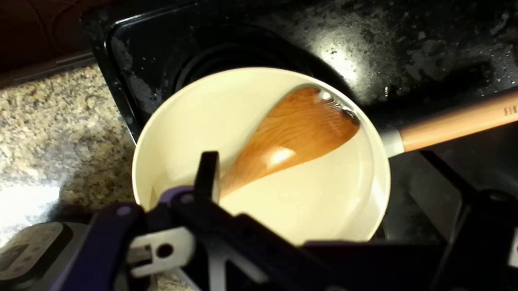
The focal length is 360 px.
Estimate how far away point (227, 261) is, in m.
0.092
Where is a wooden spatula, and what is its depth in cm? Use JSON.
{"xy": [306, 127], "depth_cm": 39.9}
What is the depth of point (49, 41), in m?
1.353
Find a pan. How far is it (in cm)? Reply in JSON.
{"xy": [317, 201], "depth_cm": 46.0}
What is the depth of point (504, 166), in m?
0.448
